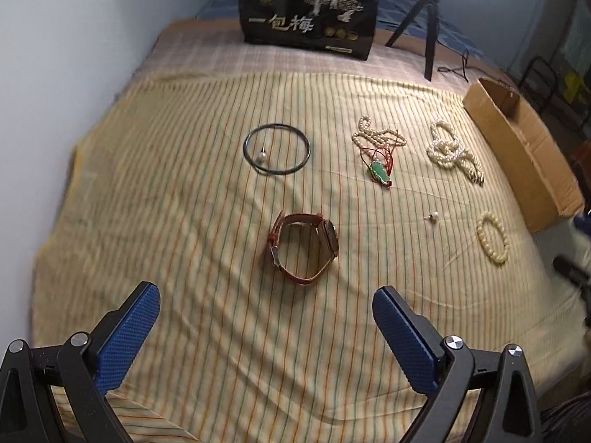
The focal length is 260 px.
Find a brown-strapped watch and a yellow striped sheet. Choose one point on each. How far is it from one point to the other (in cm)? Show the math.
Brown-strapped watch: pixel (305, 248), depth ≈ 22.3 cm
Yellow striped sheet: pixel (188, 208), depth ≈ 24.3 cm
Difference across the image ≈ 11.5 cm
Depth difference = 24.3 - 22.3 = 2.0 cm
Straight-line distance = √(difference across the image² + depth difference²) = √(11.5² + 2.0²) = 11.7 cm
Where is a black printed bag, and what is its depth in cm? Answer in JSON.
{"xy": [309, 16], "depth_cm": 33.7}
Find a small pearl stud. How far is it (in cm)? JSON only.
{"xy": [432, 217], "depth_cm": 22.7}
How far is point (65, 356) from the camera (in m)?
0.052
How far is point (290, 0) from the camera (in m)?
0.322
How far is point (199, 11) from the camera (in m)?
0.603
